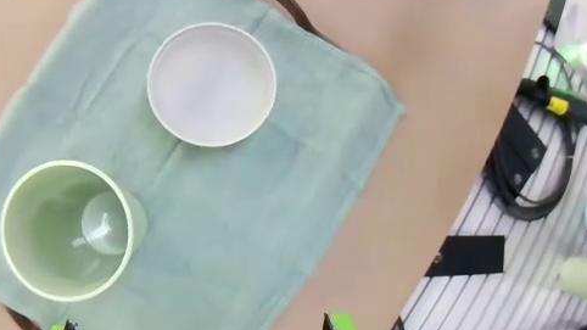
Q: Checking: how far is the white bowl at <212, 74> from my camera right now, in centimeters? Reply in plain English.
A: The depth of the white bowl at <212, 74> is 41.5 centimeters.
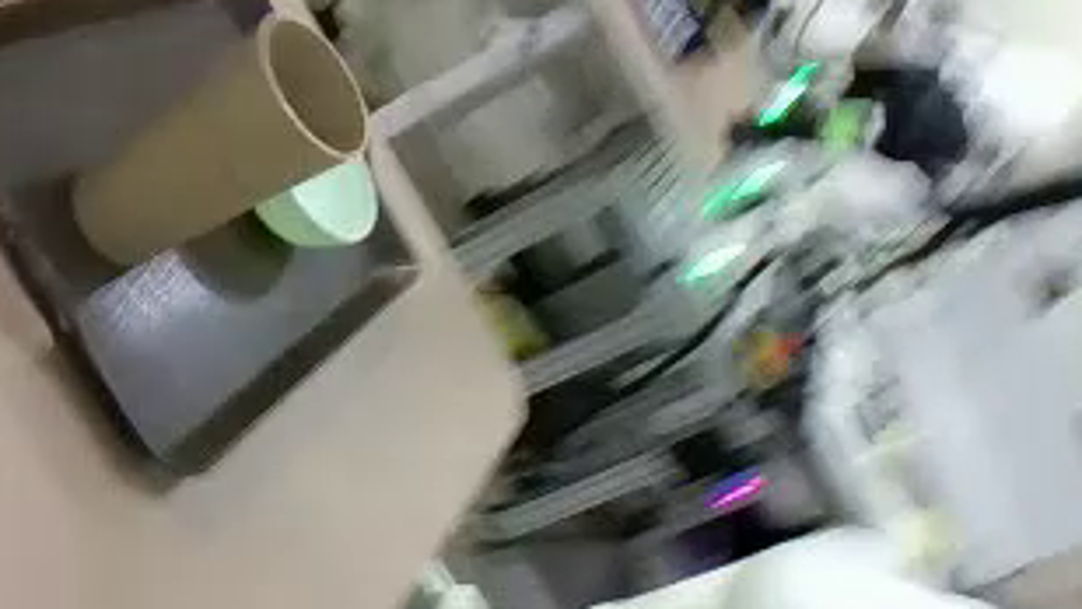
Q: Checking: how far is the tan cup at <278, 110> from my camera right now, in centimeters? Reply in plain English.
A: The depth of the tan cup at <278, 110> is 61.5 centimeters.
